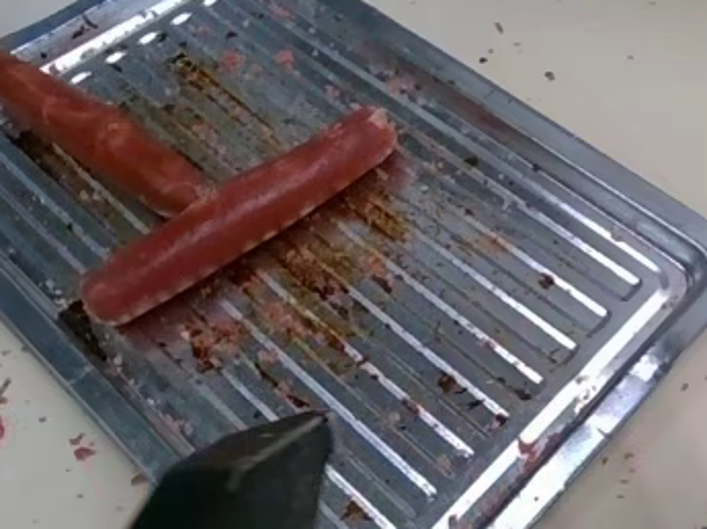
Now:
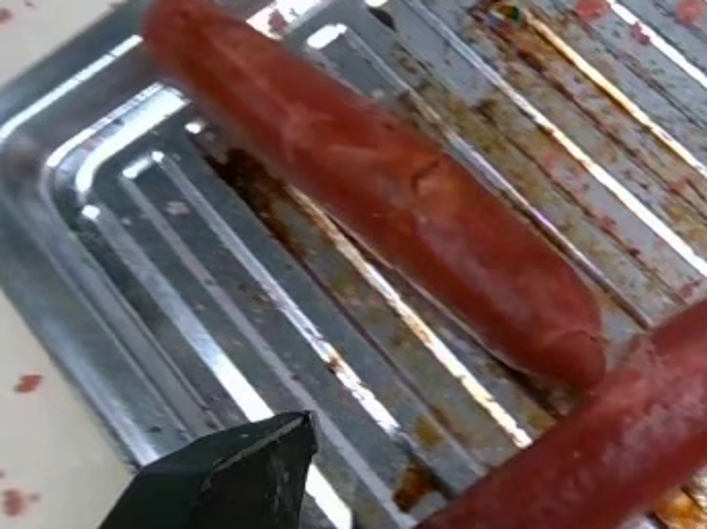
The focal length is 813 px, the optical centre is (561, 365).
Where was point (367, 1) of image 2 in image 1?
[107, 60]
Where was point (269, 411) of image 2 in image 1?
[31, 246]
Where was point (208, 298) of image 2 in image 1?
[2, 199]
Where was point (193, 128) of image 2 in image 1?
[0, 122]
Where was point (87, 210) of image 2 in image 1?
out of view
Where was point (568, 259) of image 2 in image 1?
[203, 174]
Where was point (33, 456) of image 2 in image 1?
out of view
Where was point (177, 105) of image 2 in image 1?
out of view
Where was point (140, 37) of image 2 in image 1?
out of view
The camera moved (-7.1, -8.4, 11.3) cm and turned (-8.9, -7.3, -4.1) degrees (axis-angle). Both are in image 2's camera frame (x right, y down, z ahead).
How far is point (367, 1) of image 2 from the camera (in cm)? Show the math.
Same point in image 1: (107, 60)
Lens distortion: small
With the camera's turn undone = (107, 60) rotated by (8.9, 7.3, 4.1) degrees = (234, -100)
Parallax in x = 234 - 367 = -133 px
Pixels from centre = 234 - 561 = -327 px
Depth = (focal length * move right - pixels from centre * move ahead) / parallax = (813 * (-7.1) - (-327) * 11.3) / (-133) = (-5772.3 - (-3695.1)) / (-133) = -2077.2 / (-133) = 15.6 cm
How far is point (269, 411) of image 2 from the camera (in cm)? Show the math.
Same point in image 1: (31, 246)
Lens distortion: small
With the camera's turn undone = (31, 246) rotated by (8.9, 7.3, 4.1) degrees = (165, 93)
Parallax in y = 93 - 411 = -318 px
Pixels from centre = 93 - 365 = -272 px
Depth = (focal length * move down - pixels from centre * move ahead) / parallax = (813 * (-8.4) - (-272) * 11.3) / (-318) = (-6829.2 - (-3073.6)) / (-318) = -3755.6 / (-318) = 11.8 cm
